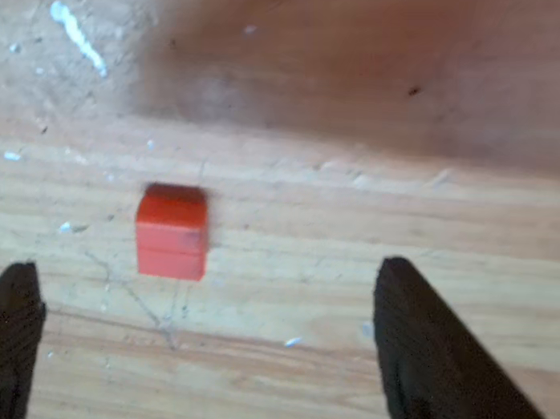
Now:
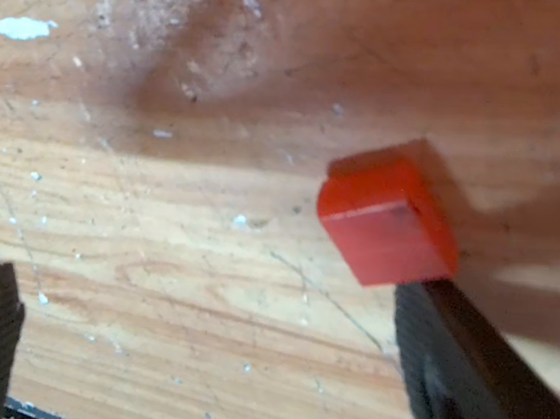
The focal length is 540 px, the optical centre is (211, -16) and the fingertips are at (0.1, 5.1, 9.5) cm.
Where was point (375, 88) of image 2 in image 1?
[177, 131]
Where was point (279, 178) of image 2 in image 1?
[101, 193]
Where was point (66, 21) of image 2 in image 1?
out of view
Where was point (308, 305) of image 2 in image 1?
[108, 293]
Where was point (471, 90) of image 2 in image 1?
[233, 136]
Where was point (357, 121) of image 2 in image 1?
[162, 153]
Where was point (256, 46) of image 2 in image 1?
[99, 95]
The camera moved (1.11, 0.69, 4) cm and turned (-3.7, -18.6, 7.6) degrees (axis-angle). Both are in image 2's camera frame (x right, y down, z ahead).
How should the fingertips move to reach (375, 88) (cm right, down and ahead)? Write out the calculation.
Same point in image 1: (177, 131)
Lens distortion: small
Without the rotation = (177, 131) rotated by (3.7, 18.6, -7.6) degrees = (373, 90)
Shift in x = 373 − 375 = -2 px, too small to triangulate
Estimated depth ≈ 8.5 cm
Right of the camera = (x − centre x) × depth / focal length = (375 − 211) × 8.5 / 540 = 2.6 cm
Down from the camera = (y − centre y) × depth / focal length = (88 − (-16)) × 8.5 / 540 = 1.6 cm
Offset = (right, down, depth) − fingertips = (2.6, 1.6, 8.5) − (0.1, 5.1, 9.5) = (2.5, -3.5, -1.0) cm
If I closed now, would that point be between the fingertips? no
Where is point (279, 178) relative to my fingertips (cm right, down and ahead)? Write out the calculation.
Same point in image 1: (101, 193)
Lens distortion: small, but non-square pixels can throw off triangulation
Estimated depth ≈ 10.0 cm
Right of the camera ≈ 1.3 cm
Down from the camera ≈ 3.4 cm
Offset = (right, down, depth) − fingertips = (1.3, 3.4, 10.0) − (0.1, 5.1, 9.5) = (1.2, -1.7, 0.5) cm
If I closed now, would that point be between the fingertips? maybe
